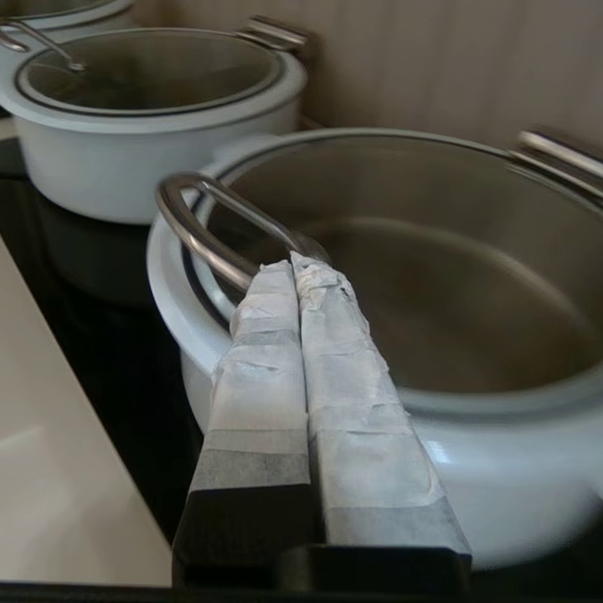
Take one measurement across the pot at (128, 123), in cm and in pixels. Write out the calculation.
Real span ≈ 33.2 cm
Endpoints: (27, 167), (291, 54)
Span in the image = √((291 - 27)² + (167 - 54)²) = 287 px
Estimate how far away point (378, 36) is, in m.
0.602
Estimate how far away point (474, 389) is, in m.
0.355
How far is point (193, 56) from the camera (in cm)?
70.7
